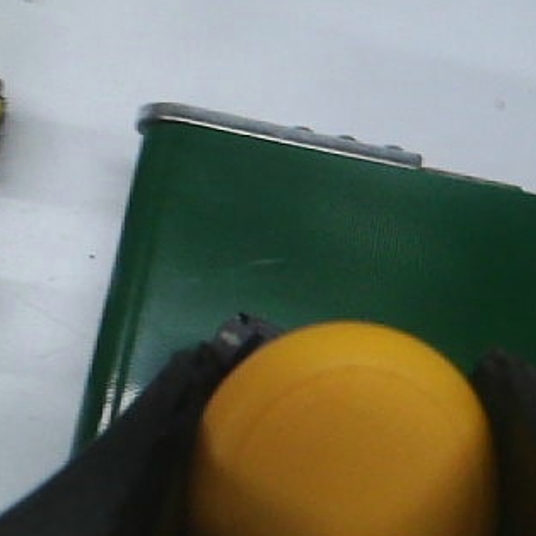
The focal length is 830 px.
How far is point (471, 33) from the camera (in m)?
0.343
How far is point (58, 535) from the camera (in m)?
0.073
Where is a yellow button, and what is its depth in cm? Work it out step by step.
Location: (345, 466)
Edge pixels: (190, 495), (494, 495)
Span in pixels = 494 − 190 = 304 px
Actual span ≈ 3.8 cm
Distance from the camera = focal length × actual span / span in pixels = 830 × 3.8 / 304 = 10.4 cm
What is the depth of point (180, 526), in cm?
10.1
